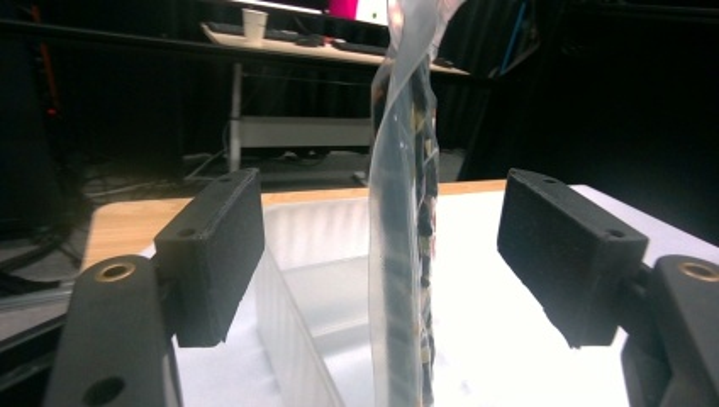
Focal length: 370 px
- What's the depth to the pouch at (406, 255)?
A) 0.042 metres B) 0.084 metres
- B) 0.084 metres
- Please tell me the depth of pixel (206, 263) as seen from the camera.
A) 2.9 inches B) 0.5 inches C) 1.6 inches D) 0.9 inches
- A) 2.9 inches
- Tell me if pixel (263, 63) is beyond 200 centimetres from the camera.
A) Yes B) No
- B) No
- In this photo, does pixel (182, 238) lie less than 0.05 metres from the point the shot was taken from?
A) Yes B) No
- B) No
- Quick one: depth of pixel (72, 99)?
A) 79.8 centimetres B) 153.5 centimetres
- B) 153.5 centimetres
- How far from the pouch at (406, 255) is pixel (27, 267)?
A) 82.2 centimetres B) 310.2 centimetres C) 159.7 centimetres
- C) 159.7 centimetres
